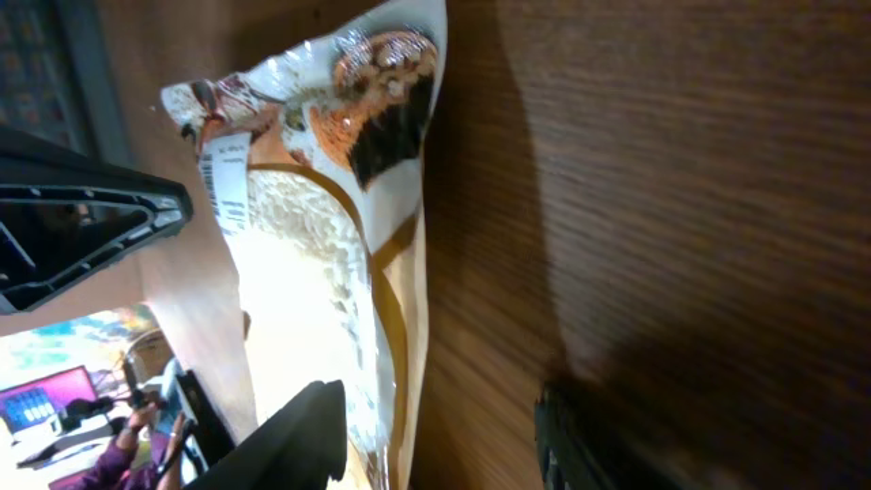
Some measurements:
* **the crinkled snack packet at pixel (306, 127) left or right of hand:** Left
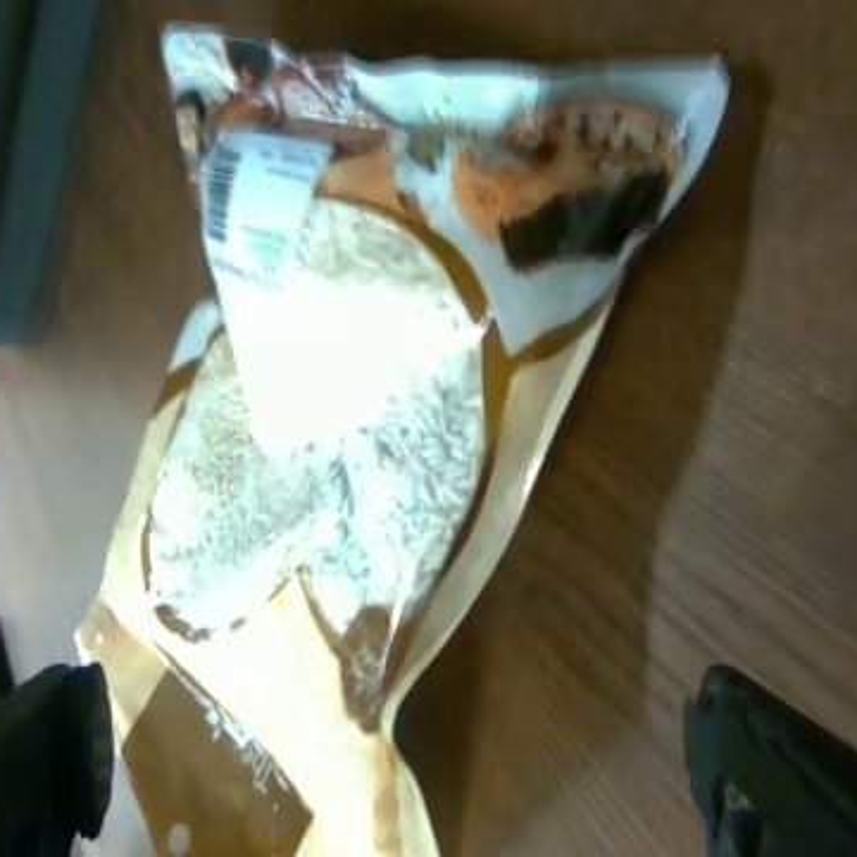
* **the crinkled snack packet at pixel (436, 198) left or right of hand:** Right
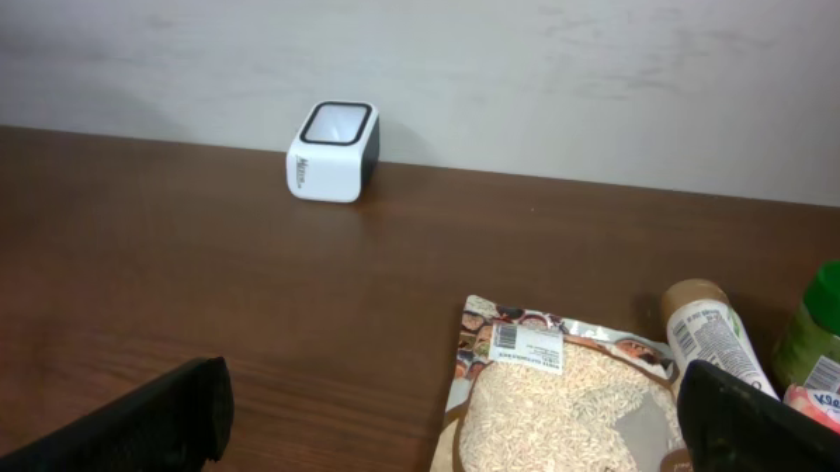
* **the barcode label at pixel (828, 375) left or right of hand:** Right
